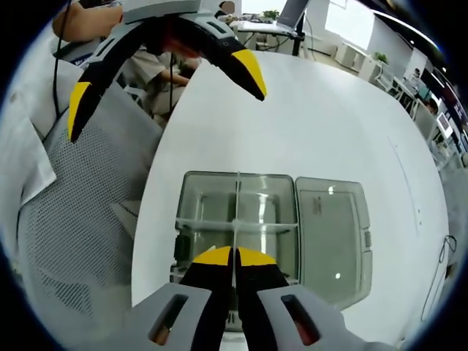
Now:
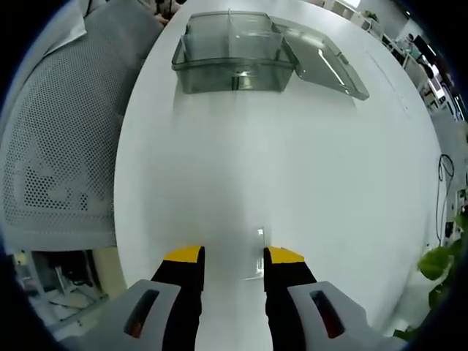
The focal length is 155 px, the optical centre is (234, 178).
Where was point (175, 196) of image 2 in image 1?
out of view
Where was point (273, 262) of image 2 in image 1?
on the gripper
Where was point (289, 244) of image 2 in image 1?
out of view
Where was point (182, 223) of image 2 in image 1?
out of view
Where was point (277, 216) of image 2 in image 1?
out of view
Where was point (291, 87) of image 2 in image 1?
hidden
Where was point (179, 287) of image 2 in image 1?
on the gripper
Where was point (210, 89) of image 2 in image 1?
hidden
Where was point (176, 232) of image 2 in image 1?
out of view
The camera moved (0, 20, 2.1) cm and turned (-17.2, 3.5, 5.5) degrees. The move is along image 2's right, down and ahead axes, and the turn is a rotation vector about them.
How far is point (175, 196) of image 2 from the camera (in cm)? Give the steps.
Match in image 1: out of view, so can't triangulate
Estimated depth ≈ 12.7 cm
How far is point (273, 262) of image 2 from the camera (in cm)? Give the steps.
Match in image 1: it moves with the camera, so can't triangulate
Estimated depth ≈ 8.3 cm
